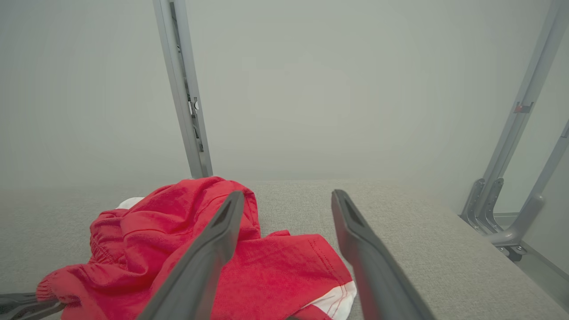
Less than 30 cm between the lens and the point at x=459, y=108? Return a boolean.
false
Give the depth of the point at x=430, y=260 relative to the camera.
It's about 25.2 cm away.
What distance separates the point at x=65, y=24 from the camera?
I'd estimate 53.6 cm.
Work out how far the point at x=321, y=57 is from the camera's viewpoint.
It's roughly 58.9 cm from the lens.
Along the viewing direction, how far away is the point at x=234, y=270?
I'd estimate 20.8 cm.
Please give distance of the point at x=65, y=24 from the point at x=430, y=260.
Roughly 91.8 cm.
